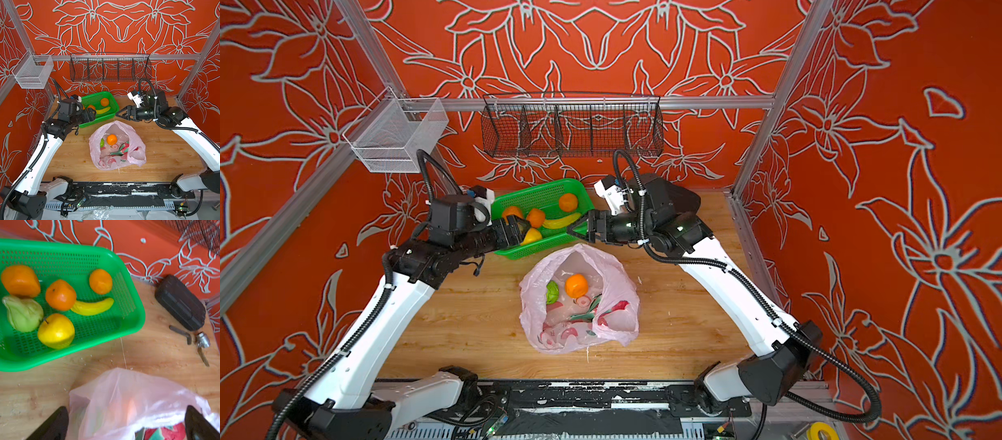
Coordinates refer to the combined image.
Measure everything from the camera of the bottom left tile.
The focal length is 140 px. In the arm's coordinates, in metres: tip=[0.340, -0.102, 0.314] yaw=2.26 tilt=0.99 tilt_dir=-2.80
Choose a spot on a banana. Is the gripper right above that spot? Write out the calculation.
Banana: pixel (93, 307)
Spot straight below the gripper: (67, 407)
Gap right in the image ≈ 0.027 m
Gap up in the image ≈ 0.251 m
Image right, in the arm's axes = (cos(yaw), sin(yaw)) = (cos(2.26), sin(2.26)) = (-0.636, 0.772)
Image up, in the arm's axes = (-sin(yaw), cos(yaw)) = (-0.772, -0.636)
Move = gap right × image right + gap up × image up = 0.027 × (-0.636, 0.772) + 0.251 × (-0.772, -0.636) = (-0.211, -0.139) m
Target = tip + move = (0.340, -0.102) + (-0.211, -0.139) = (0.129, -0.241) m
Distance to move = √((-0.211)² + (-0.139)²) = 0.253 m
Lined up (within 0.02 m)? 0.253 ≥ 0.02, so no
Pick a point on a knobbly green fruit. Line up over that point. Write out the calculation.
Knobbly green fruit: pixel (23, 314)
Spot straight below the gripper: (67, 407)
Gap right in the image ≈ -0.124 m
Gap up in the image ≈ 0.169 m
Image right, in the arm's axes = (cos(yaw), sin(yaw)) = (cos(2.26), sin(2.26)) = (-0.636, 0.772)
Image up, in the arm's axes = (-sin(yaw), cos(yaw)) = (-0.772, -0.636)
Move = gap right × image right + gap up × image up = -0.124 × (-0.636, 0.772) + 0.169 × (-0.772, -0.636) = (-0.052, -0.203) m
Target = tip + move = (0.340, -0.102) + (-0.052, -0.203) = (0.288, -0.305) m
Distance to move = √((-0.052)² + (-0.203)²) = 0.210 m
Lined up already (within 0.02 m)? 0.210 ≥ 0.02, so no
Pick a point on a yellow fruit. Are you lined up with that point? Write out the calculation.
Yellow fruit: pixel (56, 331)
Spot straight below the gripper: (67, 407)
Gap right in the image ≈ -0.056 m
Gap up in the image ≈ 0.142 m
Image right, in the arm's axes = (cos(yaw), sin(yaw)) = (cos(2.26), sin(2.26)) = (-0.636, 0.772)
Image up, in the arm's axes = (-sin(yaw), cos(yaw)) = (-0.772, -0.636)
Move = gap right × image right + gap up × image up = -0.056 × (-0.636, 0.772) + 0.142 × (-0.772, -0.636) = (-0.074, -0.134) m
Target = tip + move = (0.340, -0.102) + (-0.074, -0.134) = (0.266, -0.236) m
Distance to move = √((-0.074)² + (-0.134)²) = 0.153 m
Lined up (within 0.02 m)? 0.153 ≥ 0.02, so no
